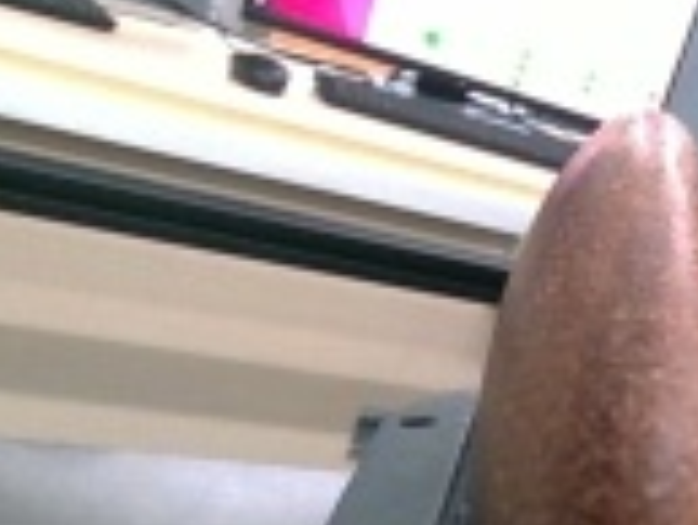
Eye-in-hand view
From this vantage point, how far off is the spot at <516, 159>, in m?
1.554

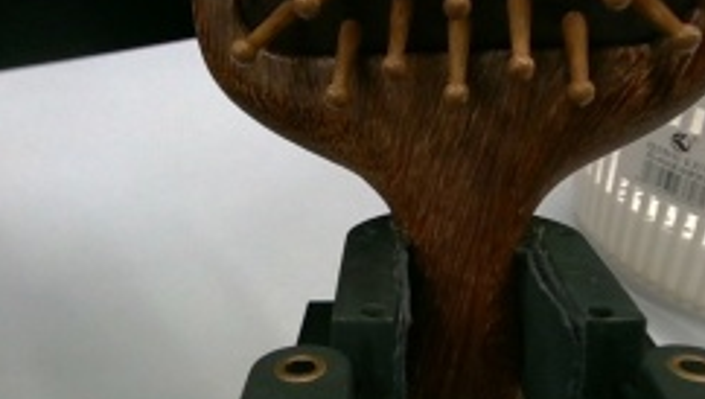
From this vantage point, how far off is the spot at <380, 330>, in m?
0.070

